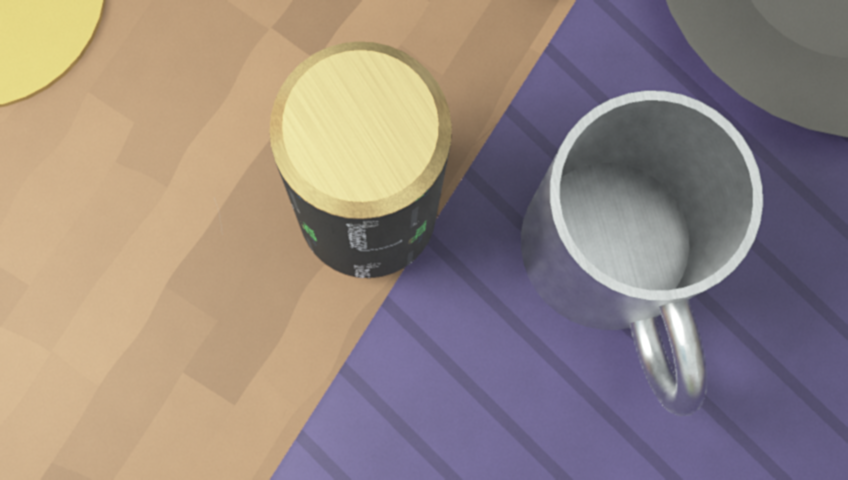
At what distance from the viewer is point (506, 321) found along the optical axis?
50.7 centimetres

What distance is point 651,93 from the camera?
16.74 inches

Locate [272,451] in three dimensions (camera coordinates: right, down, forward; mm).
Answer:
(-57, 80, 495)

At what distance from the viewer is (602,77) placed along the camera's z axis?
0.524 meters

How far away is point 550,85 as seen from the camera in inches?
20.59

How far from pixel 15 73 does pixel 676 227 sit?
26.4cm

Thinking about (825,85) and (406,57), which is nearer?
(406,57)

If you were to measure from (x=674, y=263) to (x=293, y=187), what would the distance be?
18.7 cm

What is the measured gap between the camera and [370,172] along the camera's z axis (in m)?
0.377

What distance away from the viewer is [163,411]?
1.630 ft

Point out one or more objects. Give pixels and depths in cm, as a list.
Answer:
- can (362, 155): 37.8 cm

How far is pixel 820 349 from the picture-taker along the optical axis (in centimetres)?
50.8

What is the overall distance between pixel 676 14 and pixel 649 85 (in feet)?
0.099

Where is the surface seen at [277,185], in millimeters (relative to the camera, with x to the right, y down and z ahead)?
(-57, -21, 513)

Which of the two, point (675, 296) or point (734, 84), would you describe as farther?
point (734, 84)

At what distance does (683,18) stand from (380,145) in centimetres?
18.4

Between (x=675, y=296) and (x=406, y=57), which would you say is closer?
(x=406, y=57)

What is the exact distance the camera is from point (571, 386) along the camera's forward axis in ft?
1.651
